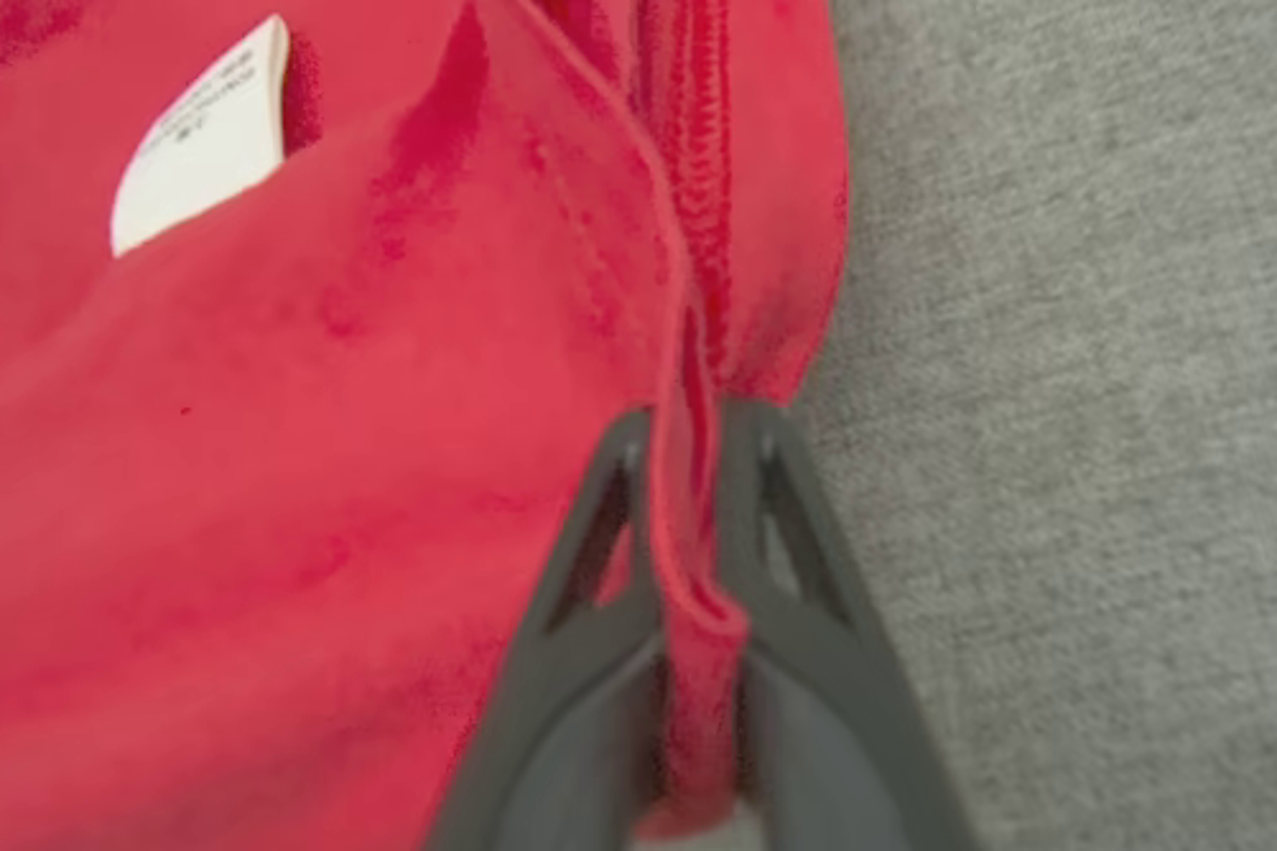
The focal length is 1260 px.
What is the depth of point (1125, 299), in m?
0.124
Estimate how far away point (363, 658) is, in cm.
12.4
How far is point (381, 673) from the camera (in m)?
0.123
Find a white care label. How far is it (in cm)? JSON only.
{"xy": [212, 146], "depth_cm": 16.0}
